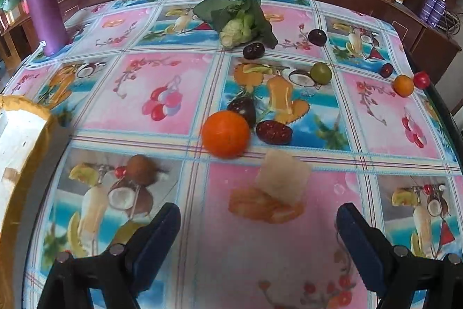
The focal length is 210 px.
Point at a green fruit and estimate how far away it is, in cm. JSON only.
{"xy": [321, 73], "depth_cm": 22.4}
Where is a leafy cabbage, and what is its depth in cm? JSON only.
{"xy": [240, 22], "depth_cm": 23.2}
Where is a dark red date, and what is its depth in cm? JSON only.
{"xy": [274, 131], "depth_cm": 17.1}
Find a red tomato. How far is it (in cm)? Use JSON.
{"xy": [422, 79], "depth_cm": 26.6}
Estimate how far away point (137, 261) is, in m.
0.063
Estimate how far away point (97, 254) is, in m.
0.109
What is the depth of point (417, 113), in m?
0.240
